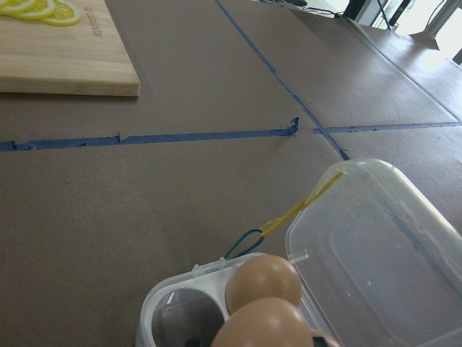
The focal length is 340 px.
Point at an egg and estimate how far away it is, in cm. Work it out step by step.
Location: (267, 276)
Edge pixels: (226, 287), (300, 278)
Apparent size = sqrt((300 - 226)^2 + (287 - 278)^2) = 75 px
Physical size: about 4.4 cm
Distance = focal length * physical size / apparent size = 340 * 4.4 / 75 = 19.9 cm
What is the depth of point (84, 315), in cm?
19.7
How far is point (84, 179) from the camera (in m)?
0.26
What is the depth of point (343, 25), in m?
0.85
